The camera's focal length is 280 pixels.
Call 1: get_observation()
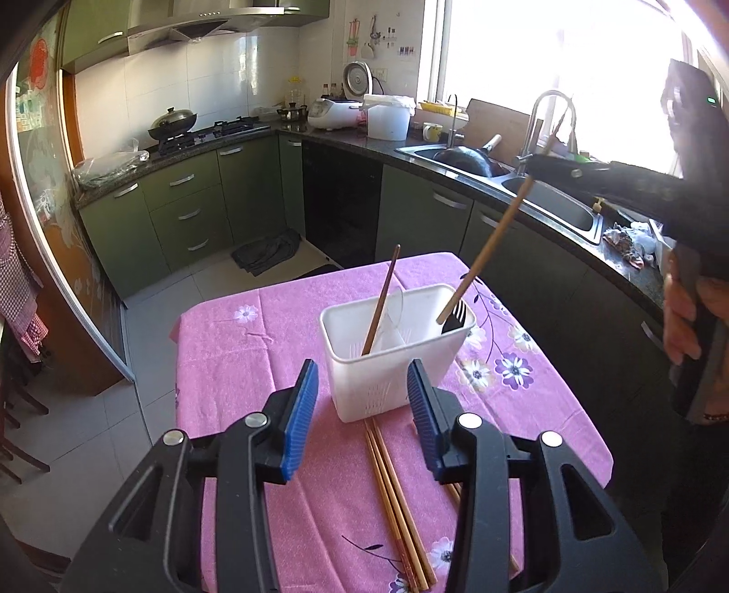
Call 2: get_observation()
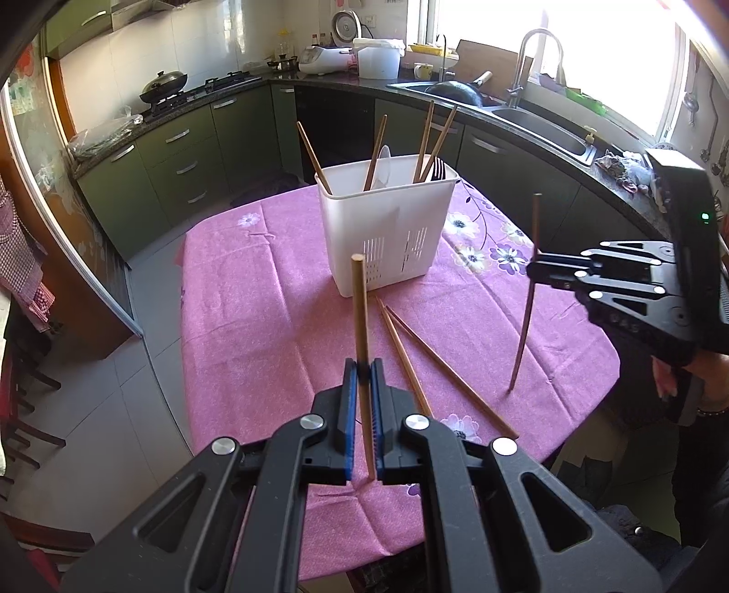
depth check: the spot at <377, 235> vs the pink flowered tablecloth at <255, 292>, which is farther pink flowered tablecloth at <255, 292>
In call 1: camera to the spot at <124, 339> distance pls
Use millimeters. 1131
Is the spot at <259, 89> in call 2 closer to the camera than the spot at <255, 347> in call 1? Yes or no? No
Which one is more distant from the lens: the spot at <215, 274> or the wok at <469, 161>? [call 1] spot at <215, 274>
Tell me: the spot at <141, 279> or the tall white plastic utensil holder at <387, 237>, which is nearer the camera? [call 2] tall white plastic utensil holder at <387, 237>
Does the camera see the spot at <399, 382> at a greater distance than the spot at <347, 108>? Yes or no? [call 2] No
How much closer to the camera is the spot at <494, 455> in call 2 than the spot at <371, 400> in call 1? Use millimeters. 234
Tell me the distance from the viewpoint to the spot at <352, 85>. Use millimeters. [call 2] 912
